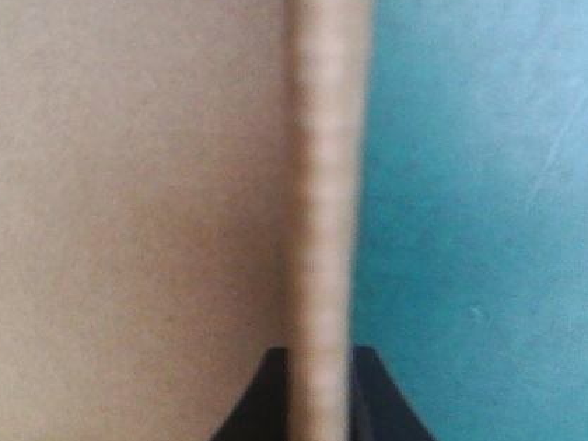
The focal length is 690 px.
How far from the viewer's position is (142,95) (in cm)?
15.2

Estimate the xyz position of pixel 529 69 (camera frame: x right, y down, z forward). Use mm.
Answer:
(51, -32, 147)

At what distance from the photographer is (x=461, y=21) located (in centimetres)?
14.7

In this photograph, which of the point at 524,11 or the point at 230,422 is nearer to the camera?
the point at 230,422

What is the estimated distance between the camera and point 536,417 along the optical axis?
16.5 cm

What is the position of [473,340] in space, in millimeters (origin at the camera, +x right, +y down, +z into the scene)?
(43, 28, 163)

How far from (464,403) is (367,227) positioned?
0.162 ft

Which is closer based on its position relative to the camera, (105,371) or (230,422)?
(230,422)

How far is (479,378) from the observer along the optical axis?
165 millimetres

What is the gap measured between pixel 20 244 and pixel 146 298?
32mm

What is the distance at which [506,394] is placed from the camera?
16.5 cm

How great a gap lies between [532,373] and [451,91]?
69mm

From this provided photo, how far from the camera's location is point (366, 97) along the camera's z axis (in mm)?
154

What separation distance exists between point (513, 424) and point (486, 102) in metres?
0.077

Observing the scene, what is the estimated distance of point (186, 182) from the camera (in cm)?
15.5

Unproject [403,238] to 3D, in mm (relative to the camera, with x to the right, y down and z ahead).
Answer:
(25, 4, 159)

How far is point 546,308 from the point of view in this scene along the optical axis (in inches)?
6.25

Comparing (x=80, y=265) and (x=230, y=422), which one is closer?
(x=230, y=422)

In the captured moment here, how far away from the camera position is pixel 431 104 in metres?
0.152

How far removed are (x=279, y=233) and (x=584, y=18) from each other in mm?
79

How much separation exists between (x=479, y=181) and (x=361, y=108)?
0.031 m
